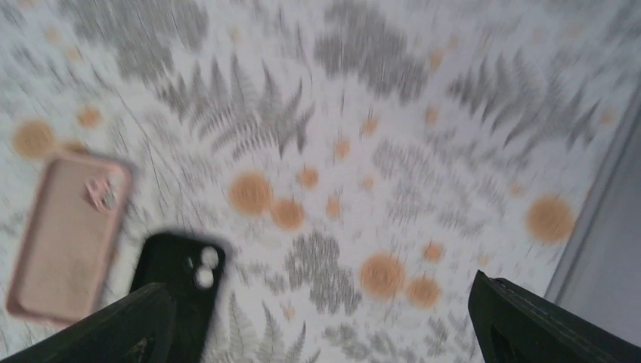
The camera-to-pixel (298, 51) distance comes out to 32.5 cm.
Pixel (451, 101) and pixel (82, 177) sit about 36.7 cm from each other.
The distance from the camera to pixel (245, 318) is 29.9 cm.
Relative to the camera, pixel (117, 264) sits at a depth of 30.0 cm.
